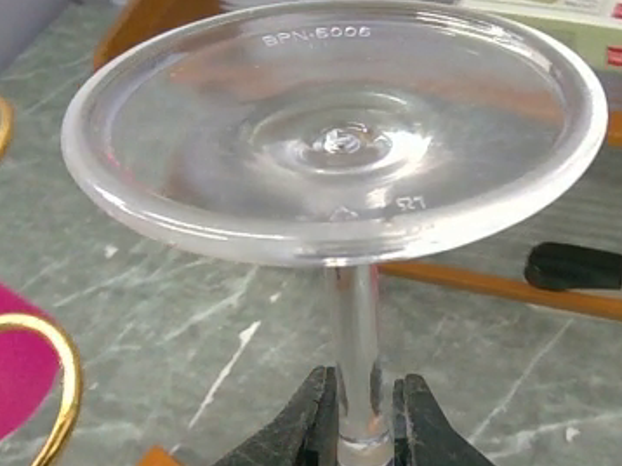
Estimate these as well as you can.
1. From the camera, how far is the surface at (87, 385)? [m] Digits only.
0.578
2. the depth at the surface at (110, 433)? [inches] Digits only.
21.4
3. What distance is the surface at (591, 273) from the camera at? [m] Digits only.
0.435
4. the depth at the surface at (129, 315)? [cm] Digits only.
60.7
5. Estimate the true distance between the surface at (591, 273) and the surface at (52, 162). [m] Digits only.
0.562
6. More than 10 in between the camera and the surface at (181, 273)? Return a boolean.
True
